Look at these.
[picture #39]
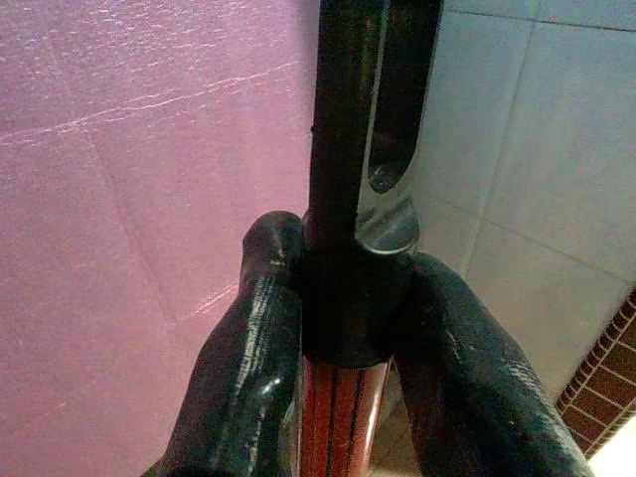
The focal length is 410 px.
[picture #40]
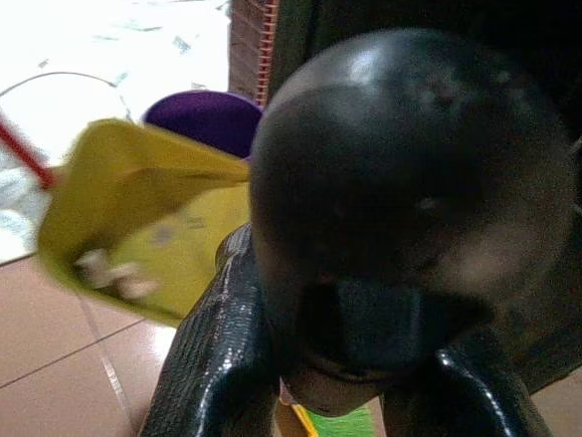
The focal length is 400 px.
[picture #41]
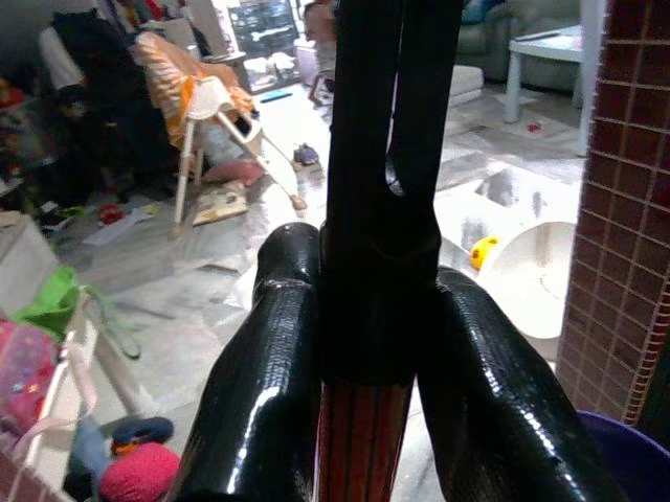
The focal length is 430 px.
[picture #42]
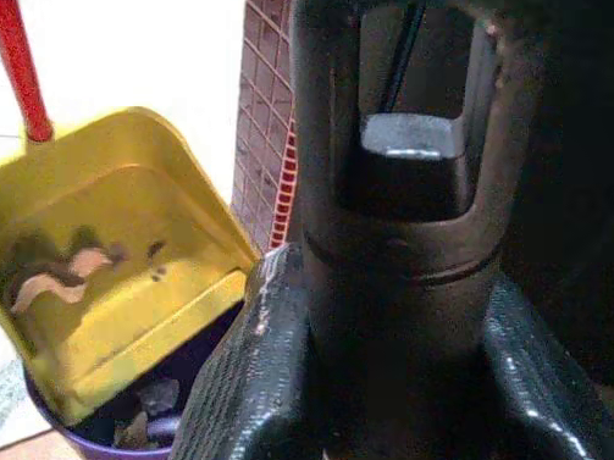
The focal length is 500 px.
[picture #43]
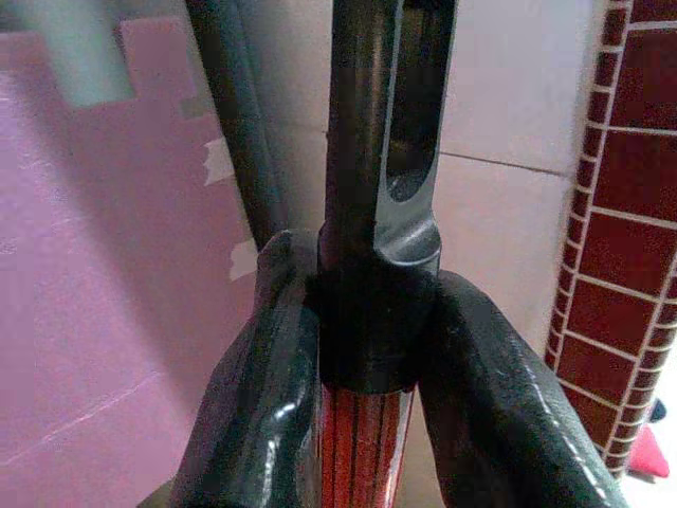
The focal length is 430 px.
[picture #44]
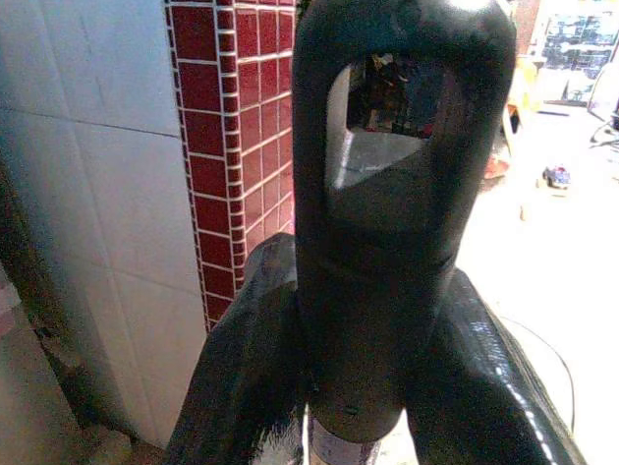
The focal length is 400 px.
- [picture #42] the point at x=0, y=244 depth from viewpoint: 52.5 cm
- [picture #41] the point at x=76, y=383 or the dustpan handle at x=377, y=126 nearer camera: The dustpan handle at x=377, y=126
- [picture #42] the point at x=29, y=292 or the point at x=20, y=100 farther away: The point at x=29, y=292
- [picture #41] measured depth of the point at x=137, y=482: 90.8 cm
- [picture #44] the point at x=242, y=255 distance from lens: 47.5 cm
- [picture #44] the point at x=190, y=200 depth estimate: 46.1 cm
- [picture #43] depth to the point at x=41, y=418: 33.1 cm
